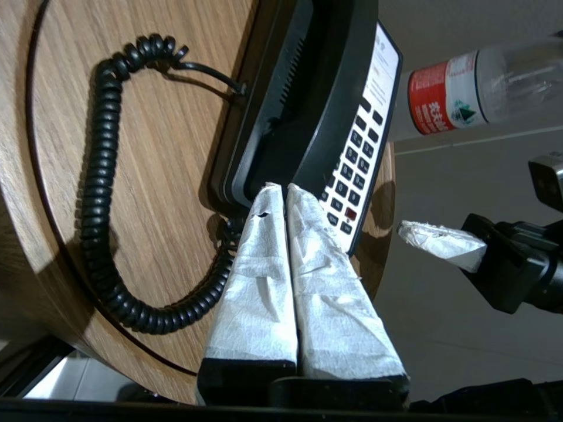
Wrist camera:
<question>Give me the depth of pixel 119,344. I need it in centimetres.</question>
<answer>It's roughly 20.7 centimetres from the lens.</answer>
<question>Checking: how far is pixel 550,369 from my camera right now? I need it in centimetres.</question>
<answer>The camera is 86.4 centimetres from pixel 550,369.</answer>
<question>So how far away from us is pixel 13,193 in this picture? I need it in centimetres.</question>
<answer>Estimated at 16.5 centimetres.</answer>
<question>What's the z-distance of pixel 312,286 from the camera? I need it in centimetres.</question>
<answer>Roughly 8.8 centimetres.</answer>
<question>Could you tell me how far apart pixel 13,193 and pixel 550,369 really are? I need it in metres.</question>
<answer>They're about 1.051 metres apart.</answer>
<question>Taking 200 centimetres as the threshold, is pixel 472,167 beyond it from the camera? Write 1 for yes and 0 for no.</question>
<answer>0</answer>
